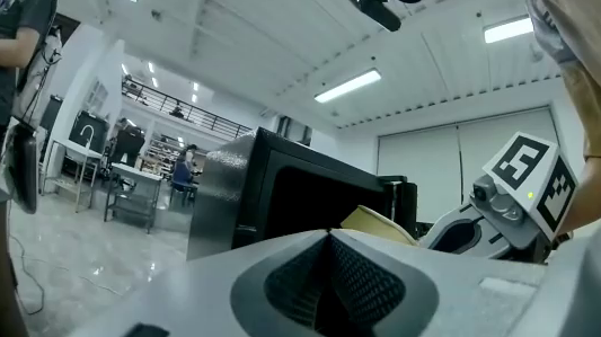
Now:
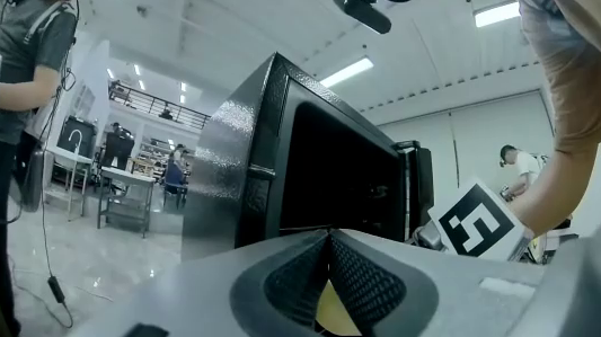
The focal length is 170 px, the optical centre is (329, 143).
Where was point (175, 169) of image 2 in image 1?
[183, 168]
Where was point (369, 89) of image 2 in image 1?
[377, 100]
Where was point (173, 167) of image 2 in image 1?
[181, 166]
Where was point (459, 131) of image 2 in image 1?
[466, 144]
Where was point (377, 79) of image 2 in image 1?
[385, 90]
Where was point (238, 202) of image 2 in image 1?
moved
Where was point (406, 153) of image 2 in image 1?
[394, 185]
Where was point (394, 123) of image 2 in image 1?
[401, 134]
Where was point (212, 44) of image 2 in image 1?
[224, 50]
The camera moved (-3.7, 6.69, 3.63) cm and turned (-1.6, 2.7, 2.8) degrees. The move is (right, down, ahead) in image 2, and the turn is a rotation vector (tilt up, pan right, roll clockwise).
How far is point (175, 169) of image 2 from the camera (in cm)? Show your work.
Same point in image 1: (183, 168)
Lens distortion: too large to triangulate
Estimated depth ≈ 255.9 cm
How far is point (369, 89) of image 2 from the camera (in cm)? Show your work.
Same point in image 1: (377, 100)
Lens distortion: small
Corrected for the turn = (377, 100) rotated by (1.6, -2.7, -2.8) degrees = (367, 93)
Disparity in y = 93 - 89 = 4 px, too small to triangulate
Estimated depth ≈ 315.8 cm
